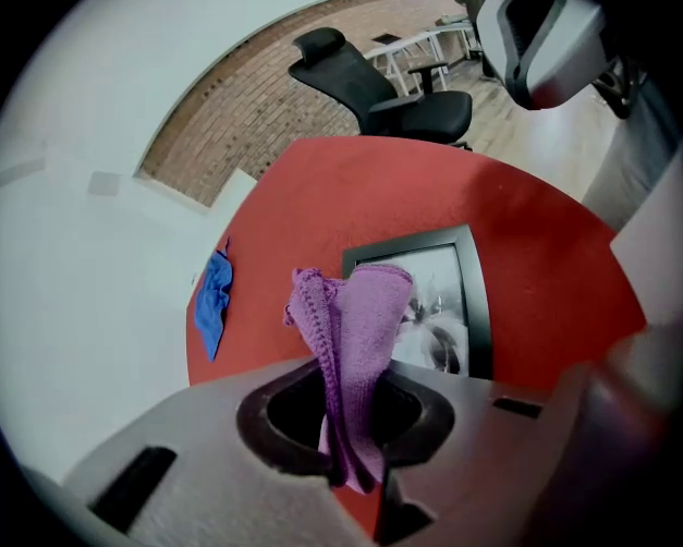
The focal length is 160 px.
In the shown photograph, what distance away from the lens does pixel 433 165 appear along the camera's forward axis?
0.505 feet

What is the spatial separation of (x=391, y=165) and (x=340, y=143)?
6.40 inches

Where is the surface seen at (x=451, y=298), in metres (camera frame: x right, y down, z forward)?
(0.078, 0.018, 0.104)

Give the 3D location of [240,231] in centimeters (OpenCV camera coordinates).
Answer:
(-27.3, -11.3, 39.6)

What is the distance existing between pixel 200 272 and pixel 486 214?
0.809 metres

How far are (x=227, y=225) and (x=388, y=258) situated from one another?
612mm

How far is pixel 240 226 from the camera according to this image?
0.412m

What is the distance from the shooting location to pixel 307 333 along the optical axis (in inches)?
3.41

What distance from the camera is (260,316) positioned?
0.746 feet

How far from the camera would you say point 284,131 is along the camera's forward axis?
3.658ft

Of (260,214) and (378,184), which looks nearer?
(378,184)

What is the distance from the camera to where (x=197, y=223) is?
92.9 cm

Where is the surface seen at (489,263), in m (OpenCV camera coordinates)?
(0.114, -0.008, 0.101)

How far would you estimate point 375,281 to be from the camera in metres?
0.095

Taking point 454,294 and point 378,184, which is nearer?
point 454,294

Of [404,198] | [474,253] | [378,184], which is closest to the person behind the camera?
[474,253]

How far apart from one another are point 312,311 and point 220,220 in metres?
0.769

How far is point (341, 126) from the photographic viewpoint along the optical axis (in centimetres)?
132.2

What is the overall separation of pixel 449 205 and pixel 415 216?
3.4 centimetres

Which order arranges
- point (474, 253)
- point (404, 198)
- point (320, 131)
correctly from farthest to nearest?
point (320, 131)
point (404, 198)
point (474, 253)

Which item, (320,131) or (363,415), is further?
(320,131)

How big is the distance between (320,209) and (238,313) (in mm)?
236

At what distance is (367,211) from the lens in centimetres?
18.2
